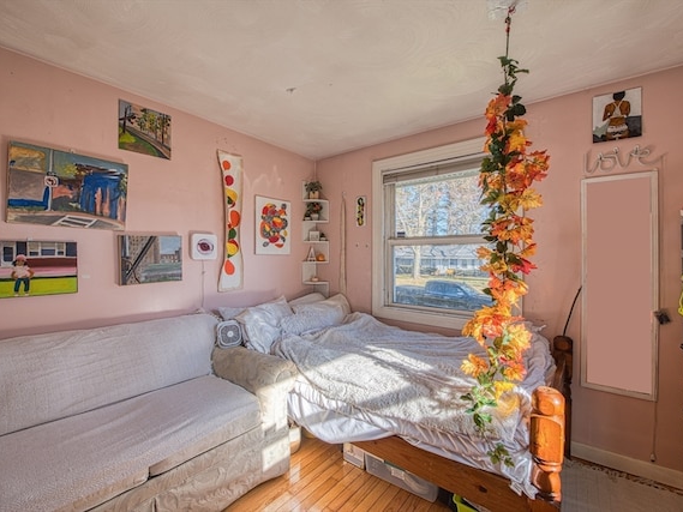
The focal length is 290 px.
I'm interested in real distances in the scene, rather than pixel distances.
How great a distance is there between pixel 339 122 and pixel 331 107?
279 millimetres

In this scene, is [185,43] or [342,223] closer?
[185,43]

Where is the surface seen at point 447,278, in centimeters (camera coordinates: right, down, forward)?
(100, 22, 273)

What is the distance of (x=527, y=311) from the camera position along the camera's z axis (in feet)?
7.34

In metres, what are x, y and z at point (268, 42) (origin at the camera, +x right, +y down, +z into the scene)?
(-0.40, -1.17, 1.59)

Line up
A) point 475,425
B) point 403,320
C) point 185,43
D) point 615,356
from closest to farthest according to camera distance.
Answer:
point 475,425 < point 185,43 < point 615,356 < point 403,320

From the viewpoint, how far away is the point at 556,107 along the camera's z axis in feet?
6.99

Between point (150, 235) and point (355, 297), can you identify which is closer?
point (150, 235)

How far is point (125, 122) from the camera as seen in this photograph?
210cm

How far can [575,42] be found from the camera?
157 centimetres

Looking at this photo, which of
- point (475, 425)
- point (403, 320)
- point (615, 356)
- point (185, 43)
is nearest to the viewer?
point (475, 425)

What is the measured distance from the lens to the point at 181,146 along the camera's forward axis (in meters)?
2.39

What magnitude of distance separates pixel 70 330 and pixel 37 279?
1.20ft

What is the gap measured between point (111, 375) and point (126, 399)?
6.9 inches

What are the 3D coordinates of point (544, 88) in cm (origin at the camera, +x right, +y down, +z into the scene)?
(142, -118, 202)

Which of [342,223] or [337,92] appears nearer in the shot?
[337,92]

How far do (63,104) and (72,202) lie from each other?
0.62 meters

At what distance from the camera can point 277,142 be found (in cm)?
301

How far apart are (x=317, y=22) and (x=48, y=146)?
5.89 feet

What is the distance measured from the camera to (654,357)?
1835 millimetres

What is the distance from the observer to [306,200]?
11.0 ft

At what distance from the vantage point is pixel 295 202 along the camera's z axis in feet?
11.0

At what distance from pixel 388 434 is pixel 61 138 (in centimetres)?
270
